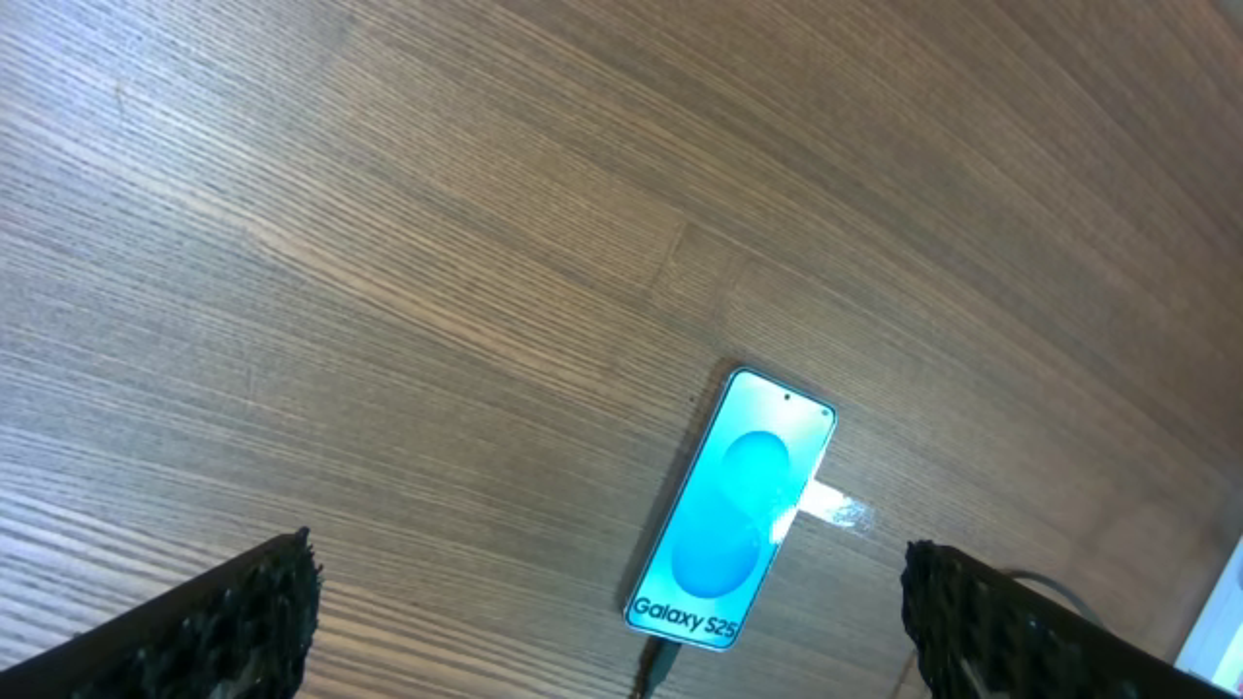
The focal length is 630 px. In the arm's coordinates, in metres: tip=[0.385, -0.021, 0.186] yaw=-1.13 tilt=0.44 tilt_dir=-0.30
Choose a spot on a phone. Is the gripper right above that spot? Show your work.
Phone: pixel (770, 430)
Where the gripper would land: (484, 366)
Gap right in the image ~ 0.145 m
Gap up in the image ~ -0.037 m
Image right, in the arm's axes = (cos(yaw), sin(yaw)) = (cos(-1.13), sin(-1.13)) = (0.427, -0.904)
Image up, in the arm's axes = (-sin(yaw), cos(yaw)) = (0.904, 0.427)
Move = gap right * image right + gap up * image up = 0.145 * (0.427, -0.904) + (-0.037) * (0.904, 0.427) = (0.028, -0.147) m
New position = tip + move = (0.385, -0.021) + (0.028, -0.147) = (0.413, -0.168) m
Length of the move = sqrt(0.028**2 + (-0.147)**2) = 0.150 m
Lined up (within 0.02 m)? 0.150 >= 0.02, so no
